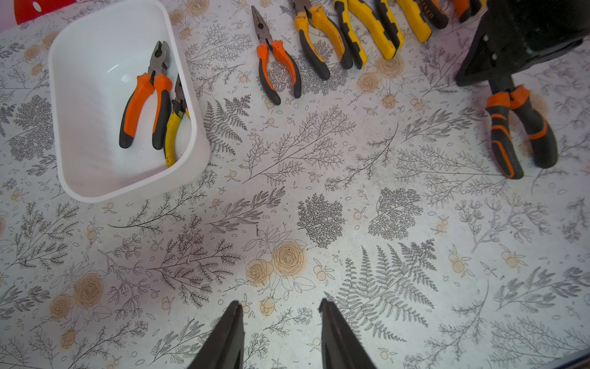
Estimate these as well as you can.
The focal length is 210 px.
Pointing the TCP at the orange-and-black-handled combination pliers located at 152,81 means moving it in the image up.
I need to move sideways to line up with the orange-and-black-handled combination pliers located at 152,81, and the move is 0.19 metres left.
The approach depth from the fingertips to the orange-and-black-handled combination pliers located at 152,81 is about 0.27 metres.
